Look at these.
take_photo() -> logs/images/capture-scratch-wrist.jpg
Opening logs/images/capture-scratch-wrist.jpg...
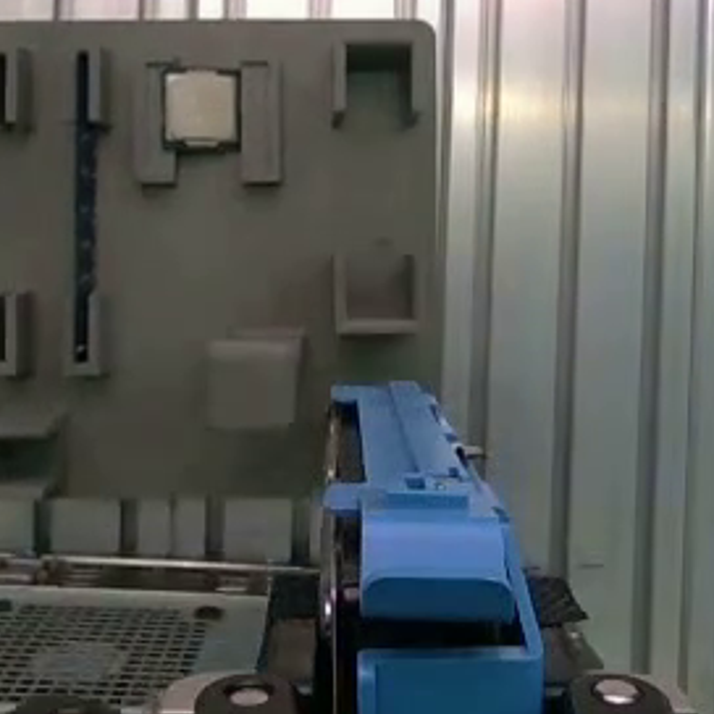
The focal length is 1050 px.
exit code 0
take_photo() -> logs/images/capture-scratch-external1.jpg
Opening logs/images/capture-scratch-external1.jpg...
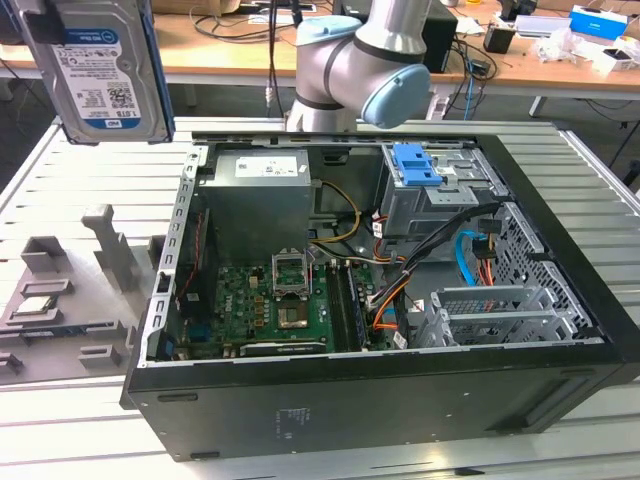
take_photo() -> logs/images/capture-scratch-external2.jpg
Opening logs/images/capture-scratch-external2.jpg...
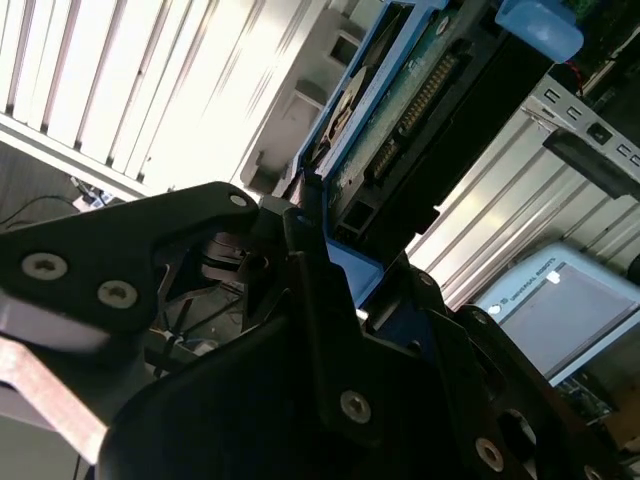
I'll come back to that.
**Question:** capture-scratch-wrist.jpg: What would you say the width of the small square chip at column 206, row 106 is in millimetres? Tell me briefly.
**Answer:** Probably around 33 mm.

